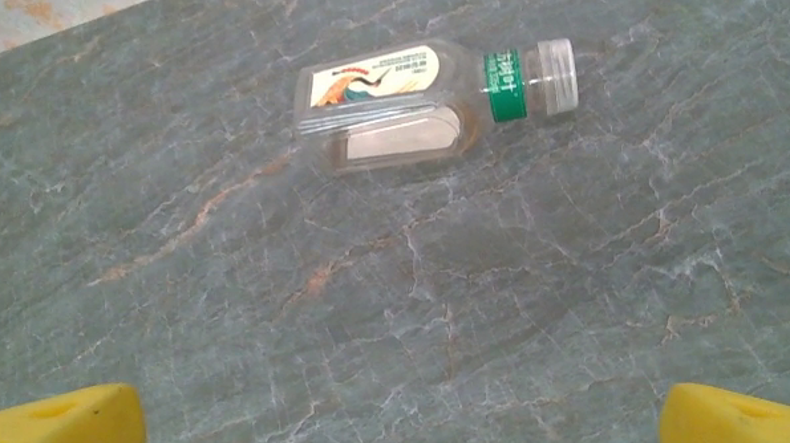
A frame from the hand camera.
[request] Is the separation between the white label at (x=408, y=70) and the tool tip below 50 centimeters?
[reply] Yes
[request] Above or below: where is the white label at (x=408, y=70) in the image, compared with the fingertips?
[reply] Above
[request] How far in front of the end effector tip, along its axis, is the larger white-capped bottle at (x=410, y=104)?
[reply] 213 millimeters
